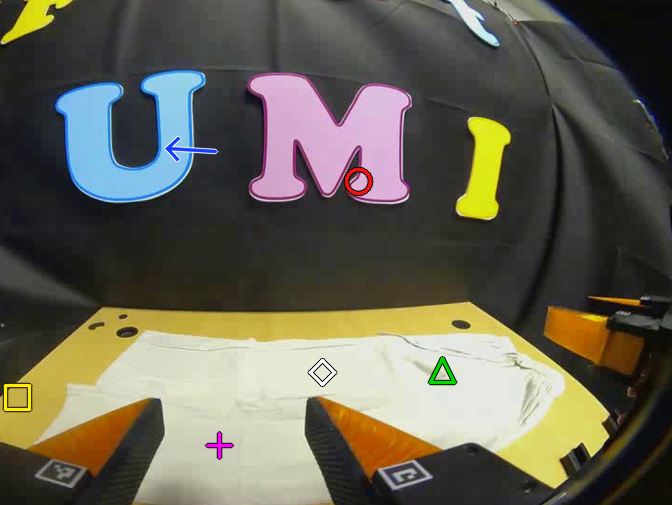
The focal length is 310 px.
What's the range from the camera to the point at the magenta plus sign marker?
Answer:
26.9cm
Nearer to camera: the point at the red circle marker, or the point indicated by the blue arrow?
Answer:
the point indicated by the blue arrow
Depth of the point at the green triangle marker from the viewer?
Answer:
46.6cm
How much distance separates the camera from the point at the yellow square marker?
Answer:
20.8cm
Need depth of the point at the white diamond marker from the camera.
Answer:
46.3cm
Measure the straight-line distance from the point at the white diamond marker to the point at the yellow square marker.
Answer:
51.9cm
